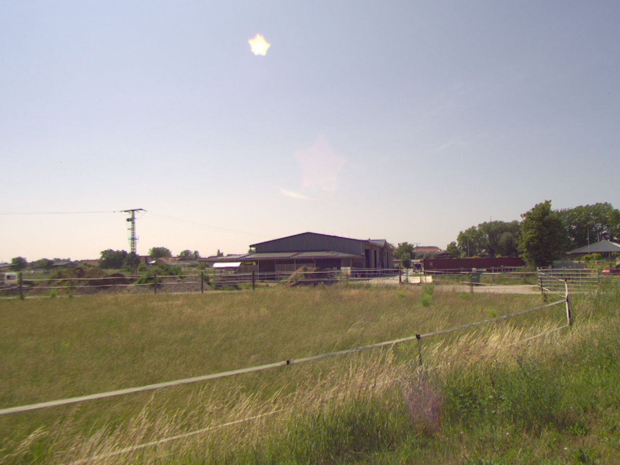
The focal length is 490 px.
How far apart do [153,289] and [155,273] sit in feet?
25.1

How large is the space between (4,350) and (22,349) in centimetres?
294

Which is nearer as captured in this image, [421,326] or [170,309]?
[421,326]

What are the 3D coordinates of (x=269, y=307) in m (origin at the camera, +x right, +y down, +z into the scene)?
(-2.06, 3.71, 25.23)

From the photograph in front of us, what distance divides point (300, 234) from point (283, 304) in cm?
4837

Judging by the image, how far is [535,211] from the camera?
2108 inches

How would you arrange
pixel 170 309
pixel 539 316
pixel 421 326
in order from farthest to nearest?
pixel 170 309, pixel 421 326, pixel 539 316

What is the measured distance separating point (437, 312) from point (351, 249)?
5265 cm

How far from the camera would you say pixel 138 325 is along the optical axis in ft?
67.6

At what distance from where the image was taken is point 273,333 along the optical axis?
51.4 feet

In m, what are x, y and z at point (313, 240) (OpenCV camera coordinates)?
(0.57, 1.22, 73.70)

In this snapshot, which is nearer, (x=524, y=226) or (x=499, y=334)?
(x=499, y=334)

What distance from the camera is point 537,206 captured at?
5457 centimetres

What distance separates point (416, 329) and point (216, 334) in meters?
6.65

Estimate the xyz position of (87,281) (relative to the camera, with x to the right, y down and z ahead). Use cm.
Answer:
(-2115, 451, 4758)

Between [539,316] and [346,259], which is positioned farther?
[346,259]

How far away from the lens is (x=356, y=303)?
25.1 m

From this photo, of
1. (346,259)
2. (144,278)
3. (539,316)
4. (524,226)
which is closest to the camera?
(539,316)

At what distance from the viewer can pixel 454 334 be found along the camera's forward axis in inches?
541

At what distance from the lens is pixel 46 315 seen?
2519cm

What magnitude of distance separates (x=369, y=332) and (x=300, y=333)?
2532mm

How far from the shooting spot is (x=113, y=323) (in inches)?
887

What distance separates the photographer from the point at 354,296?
2935 cm
